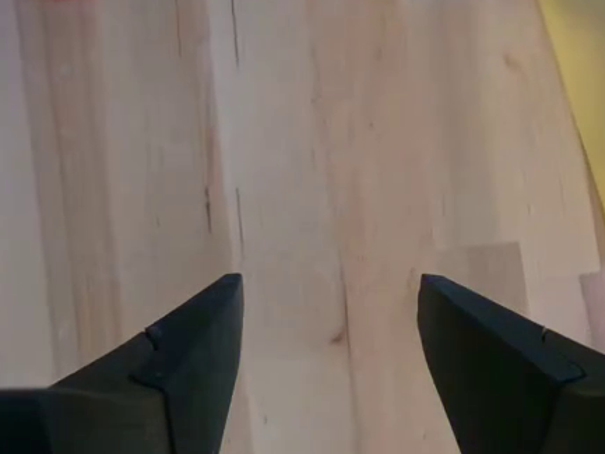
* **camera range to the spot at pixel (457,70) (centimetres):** 21.3
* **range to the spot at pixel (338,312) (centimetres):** 19.1
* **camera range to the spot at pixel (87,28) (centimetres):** 17.8
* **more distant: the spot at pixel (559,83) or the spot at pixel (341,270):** spot at pixel (559,83)
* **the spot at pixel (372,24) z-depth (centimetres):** 20.6
